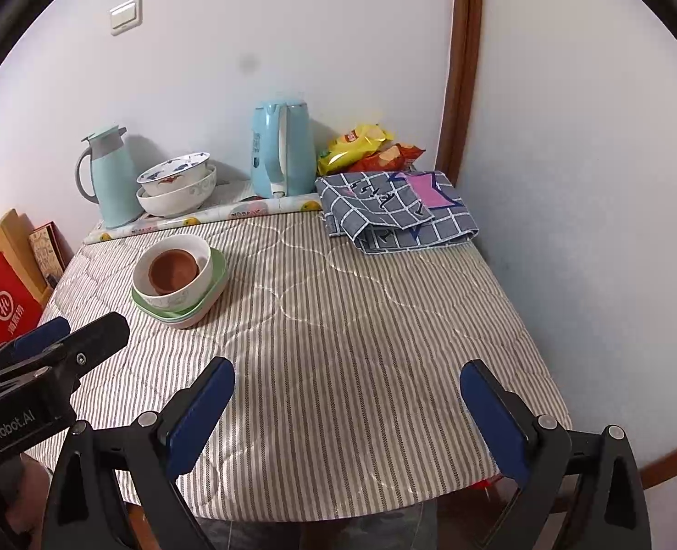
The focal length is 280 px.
**Question:** From where this photo was taken, how far away is the spot at (354, 258)? Use cm. Answer in JSON.
**Answer:** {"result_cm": 44.9}

**Question:** How far into the scene is the spot at (548, 334), counting from the camera? Use cm. Answer in JSON.
**Answer:** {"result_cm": 41.9}

**Question:** Tell me the distance between the spot at (548, 334) and the spot at (422, 141). Use cm. Answer in JSON.
**Answer:** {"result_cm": 56.7}

**Question:** For the spot at (140, 226) and the spot at (422, 141), whose distance to the camera is larger? Answer in JSON.
**Answer:** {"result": "spot at (422, 141)"}

